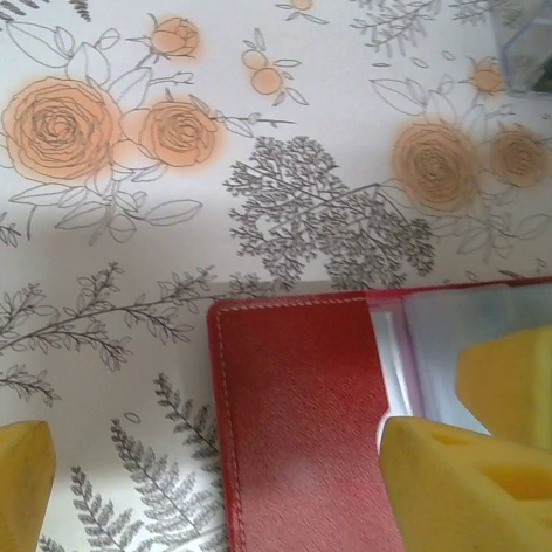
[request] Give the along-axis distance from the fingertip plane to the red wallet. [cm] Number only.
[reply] 5.1
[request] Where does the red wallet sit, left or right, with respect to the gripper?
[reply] right
